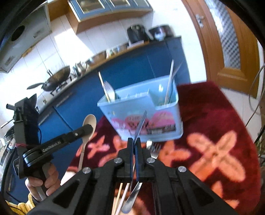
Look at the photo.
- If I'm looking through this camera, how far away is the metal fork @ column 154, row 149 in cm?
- about 23.2 cm
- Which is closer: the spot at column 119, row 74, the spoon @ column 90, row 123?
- the spoon @ column 90, row 123
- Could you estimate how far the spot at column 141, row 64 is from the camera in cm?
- about 81.5 cm
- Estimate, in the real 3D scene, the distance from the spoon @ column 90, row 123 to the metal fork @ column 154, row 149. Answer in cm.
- about 16.0 cm
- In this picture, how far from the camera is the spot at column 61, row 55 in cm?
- about 77.3 cm
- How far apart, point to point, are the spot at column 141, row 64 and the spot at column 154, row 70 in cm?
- about 16.0 cm
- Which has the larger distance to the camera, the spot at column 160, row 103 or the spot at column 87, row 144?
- the spot at column 87, row 144
